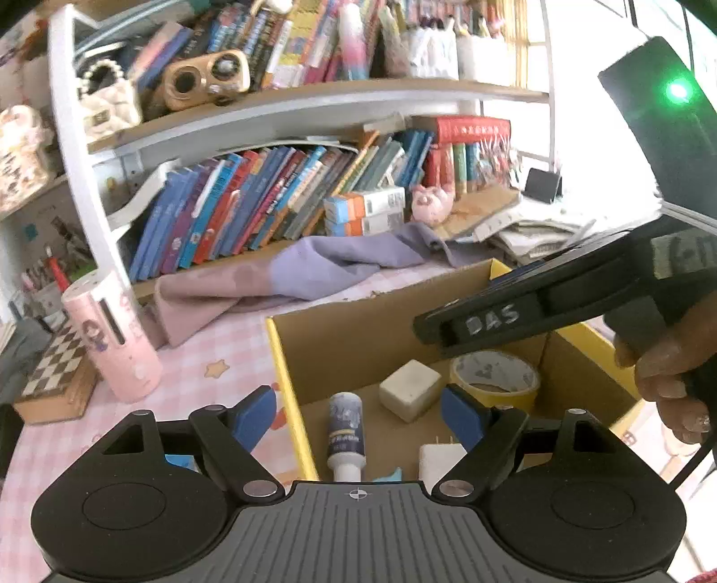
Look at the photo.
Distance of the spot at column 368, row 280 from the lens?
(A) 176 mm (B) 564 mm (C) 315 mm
B
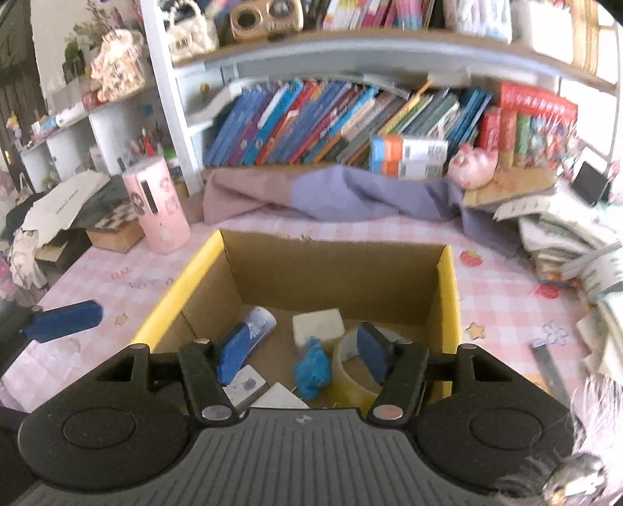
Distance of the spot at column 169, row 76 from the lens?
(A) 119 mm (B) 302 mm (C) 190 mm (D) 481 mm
D
